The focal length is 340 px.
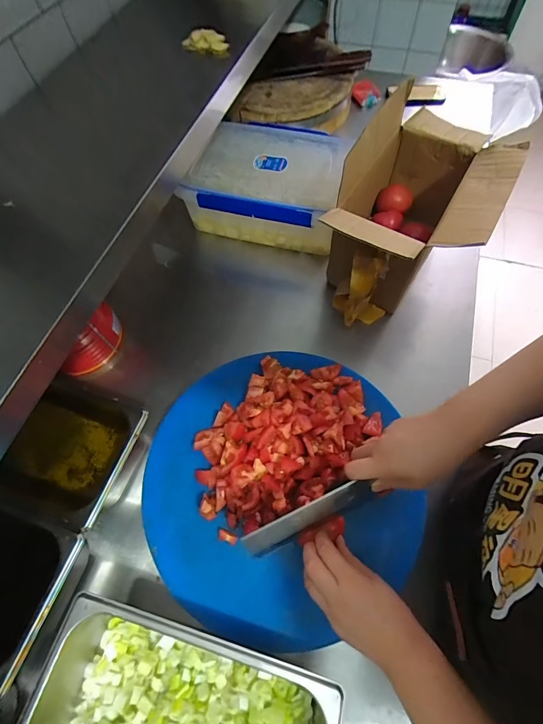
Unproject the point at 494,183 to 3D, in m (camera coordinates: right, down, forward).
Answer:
(0.350, -0.280, 0.541)

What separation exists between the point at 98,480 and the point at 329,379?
1.334 ft

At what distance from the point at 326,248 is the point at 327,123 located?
39.2 centimetres

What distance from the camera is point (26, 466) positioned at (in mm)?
566

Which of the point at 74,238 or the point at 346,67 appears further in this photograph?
the point at 346,67

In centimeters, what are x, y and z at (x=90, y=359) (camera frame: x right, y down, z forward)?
(-34.5, -0.4, 65.6)

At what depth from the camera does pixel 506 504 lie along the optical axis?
1.057ft

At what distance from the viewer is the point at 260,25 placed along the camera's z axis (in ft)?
2.938

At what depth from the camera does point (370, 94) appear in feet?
3.305

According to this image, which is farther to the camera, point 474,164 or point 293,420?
point 474,164

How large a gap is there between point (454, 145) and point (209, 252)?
0.532m

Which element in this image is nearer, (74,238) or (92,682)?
(92,682)

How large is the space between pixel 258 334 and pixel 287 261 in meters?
0.218

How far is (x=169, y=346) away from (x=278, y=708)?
54.1 cm

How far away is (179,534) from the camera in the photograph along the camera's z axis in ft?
1.597

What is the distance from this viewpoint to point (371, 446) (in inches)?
15.42

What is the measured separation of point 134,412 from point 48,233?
0.430m

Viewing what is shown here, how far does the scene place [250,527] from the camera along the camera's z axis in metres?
0.481

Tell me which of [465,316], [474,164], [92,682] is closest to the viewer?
[92,682]

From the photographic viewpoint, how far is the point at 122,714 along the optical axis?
41.5cm

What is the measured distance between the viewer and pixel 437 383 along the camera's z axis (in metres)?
0.615

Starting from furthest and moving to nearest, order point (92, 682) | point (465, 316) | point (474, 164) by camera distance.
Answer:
1. point (465, 316)
2. point (474, 164)
3. point (92, 682)

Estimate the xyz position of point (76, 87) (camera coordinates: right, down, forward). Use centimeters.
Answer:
(-36.9, -51.9, 65.2)
